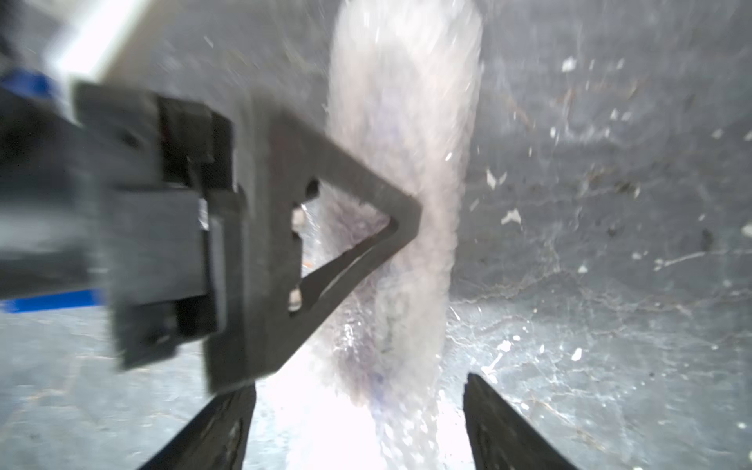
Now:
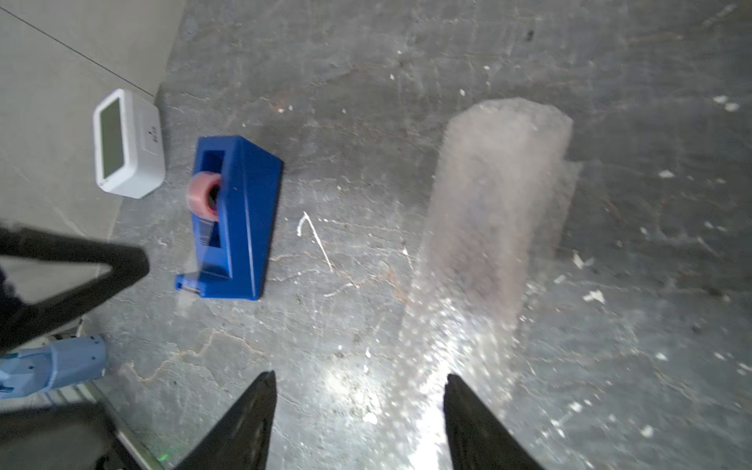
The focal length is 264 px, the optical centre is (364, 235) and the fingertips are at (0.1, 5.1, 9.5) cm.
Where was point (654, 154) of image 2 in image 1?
[555, 45]
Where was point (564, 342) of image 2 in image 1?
[486, 275]
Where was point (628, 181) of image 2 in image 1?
[532, 79]
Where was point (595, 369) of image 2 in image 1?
[521, 298]
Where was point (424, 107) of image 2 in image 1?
[303, 21]
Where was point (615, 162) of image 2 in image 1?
[517, 60]
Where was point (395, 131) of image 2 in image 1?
[275, 60]
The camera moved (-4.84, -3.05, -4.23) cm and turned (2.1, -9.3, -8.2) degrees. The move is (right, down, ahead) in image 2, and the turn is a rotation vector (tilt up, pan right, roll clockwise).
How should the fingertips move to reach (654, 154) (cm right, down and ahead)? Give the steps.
In image 1: (555, 45)
Lens distortion: small
With the camera's turn undone = (555, 45) rotated by (-2.1, 9.3, 8.2) degrees = (653, 67)
Parallax in y = 67 - 154 = -87 px
Pixels from centre = 67 - 235 = -168 px
Depth = (focal length · move down - pixels from centre · move ahead) / parallax = (264 · (-3.05) - (-168) · (-4.23)) / (-87) = (-805.2 - 710.64) / (-87) = -1515.84 / (-87) = 17.4 cm
Right of the camera ≈ 19.2 cm
Down from the camera ≈ -5.0 cm
Offset = (right, down, depth) - fingertips = (19.2, -5.0, 17.4) - (0.1, 5.1, 9.5) = (19.1, -10.1, 7.9) cm
Would closing now pinch that exact spot? no
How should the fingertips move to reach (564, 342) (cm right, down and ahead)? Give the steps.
In image 1: (486, 275)
Lens distortion: small, but non-square pixels can throw off triangulation
Depth by eye ≈ 19.0 cm
Right of the camera ≈ 14.5 cm
Down from the camera ≈ 7.2 cm
Offset = (right, down, depth) - fingertips = (14.5, 7.2, 19.0) - (0.1, 5.1, 9.5) = (14.4, 2.1, 9.5) cm
Would closing now pinch that exact spot? no
